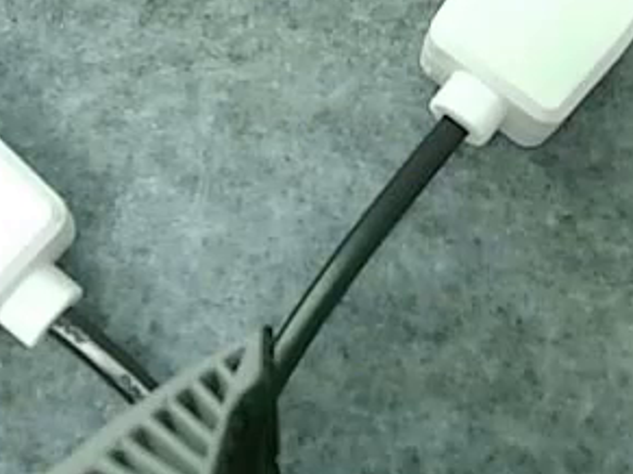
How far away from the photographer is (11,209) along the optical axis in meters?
0.139

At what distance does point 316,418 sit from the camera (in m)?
0.153

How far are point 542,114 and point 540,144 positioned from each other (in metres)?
0.016

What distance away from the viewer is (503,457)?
0.156m

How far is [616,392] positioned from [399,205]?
0.049 metres

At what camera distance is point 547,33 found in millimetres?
148

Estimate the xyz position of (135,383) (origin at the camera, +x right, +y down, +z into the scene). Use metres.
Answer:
(-0.026, 0.021, 0.144)

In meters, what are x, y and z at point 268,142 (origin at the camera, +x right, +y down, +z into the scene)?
(-0.008, -0.015, 0.160)

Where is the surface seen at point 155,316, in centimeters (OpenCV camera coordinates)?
(-2.5, 1.2, 15.5)

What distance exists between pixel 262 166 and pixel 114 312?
0.106ft

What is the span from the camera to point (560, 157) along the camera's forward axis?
16.3 centimetres

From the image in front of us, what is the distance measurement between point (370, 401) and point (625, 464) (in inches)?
1.65

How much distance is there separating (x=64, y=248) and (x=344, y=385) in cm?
4.7

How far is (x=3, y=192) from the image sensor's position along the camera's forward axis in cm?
13.9

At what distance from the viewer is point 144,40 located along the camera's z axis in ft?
0.526

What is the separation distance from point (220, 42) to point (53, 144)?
31 mm

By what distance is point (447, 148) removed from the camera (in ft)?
0.486

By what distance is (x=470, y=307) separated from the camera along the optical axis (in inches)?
6.22
